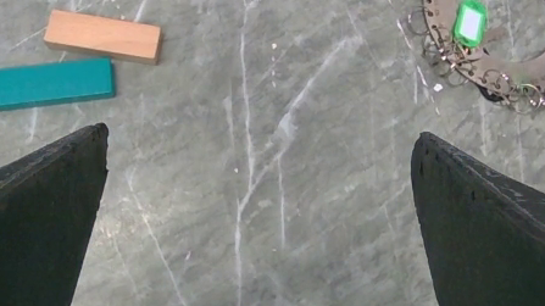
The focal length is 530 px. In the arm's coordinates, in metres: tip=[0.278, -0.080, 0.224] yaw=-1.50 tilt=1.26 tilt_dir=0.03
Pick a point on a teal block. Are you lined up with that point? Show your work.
Teal block: at (27, 87)
Where the gripper would land if lowered straight down: (222, 220)
Gap right in the image ≈ -0.133 m
Gap up in the image ≈ 0.079 m
Image right, in the arm's axes = (cos(yaw), sin(yaw)) = (cos(-1.50), sin(-1.50)) = (0.071, -0.997)
Image up, in the arm's axes = (-sin(yaw), cos(yaw)) = (0.997, 0.071)
Move = gap right × image right + gap up × image up = -0.133 × (0.071, -0.997) + 0.079 × (0.997, 0.071) = (0.069, 0.138) m
New position = tip + move = (0.278, -0.080) + (0.069, 0.138) = (0.347, 0.058) m
Length of the move = √(0.069² + 0.138²) = 0.154 m
Lined up (within 0.02 m)? 0.154 ≥ 0.02, so no
